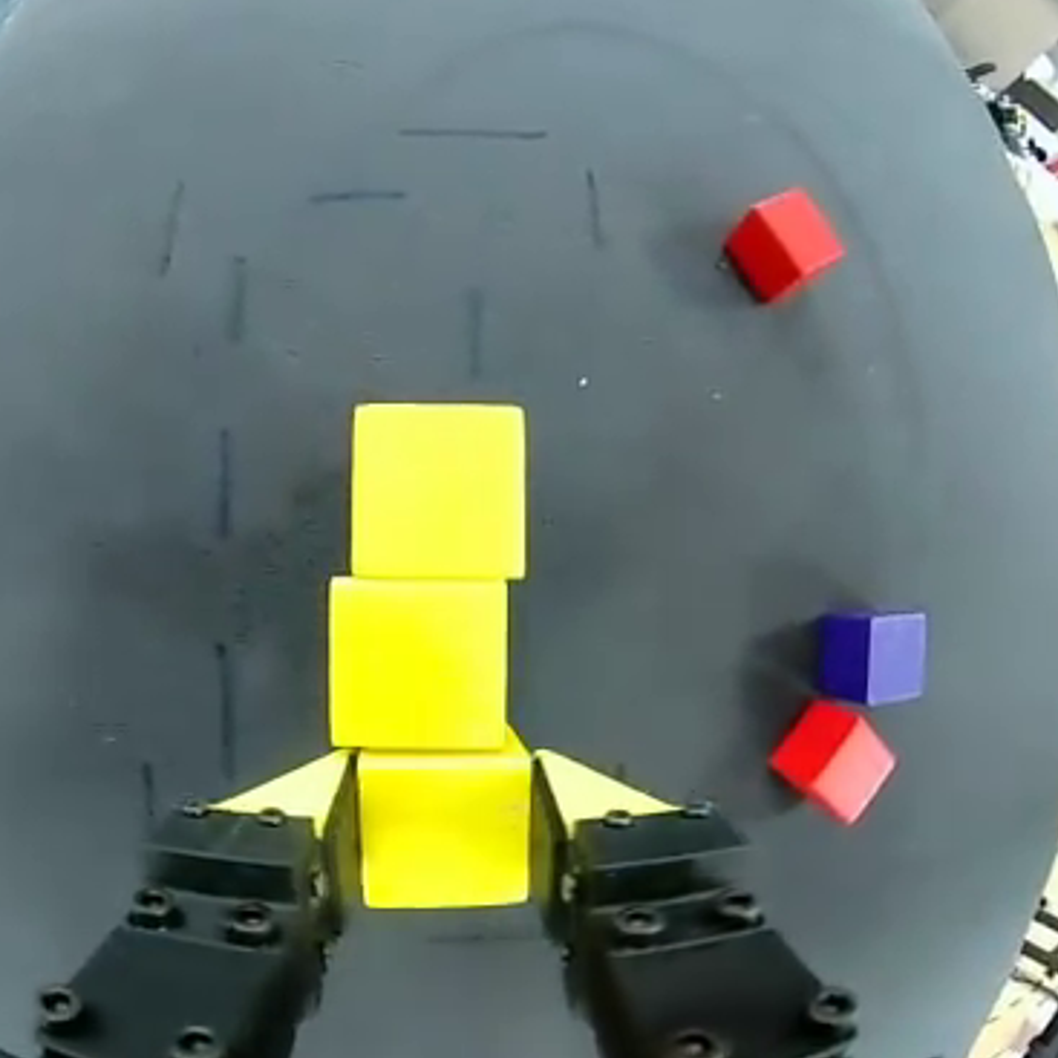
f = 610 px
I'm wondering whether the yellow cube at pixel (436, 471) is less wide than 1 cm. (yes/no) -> no
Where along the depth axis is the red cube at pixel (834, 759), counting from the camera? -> The red cube at pixel (834, 759) sits about 15.9 cm away.
